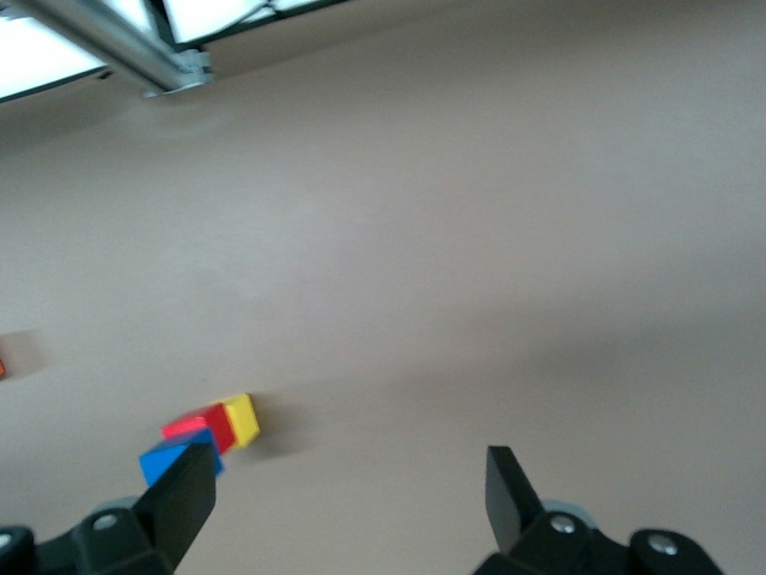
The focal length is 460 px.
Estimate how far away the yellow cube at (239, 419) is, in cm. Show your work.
Actual size ≈ 5.8 cm
Edges: (232, 396), (248, 444)
Size in the image = sqrt((248 - 232)^2 + (444 - 396)^2) = 51 px
Distance = focal length * actual size / size in the image = 460 * 5.8 / 51 = 52.3 cm
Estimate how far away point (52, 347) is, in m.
0.579
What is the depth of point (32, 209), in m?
0.568
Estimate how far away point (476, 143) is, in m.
0.519
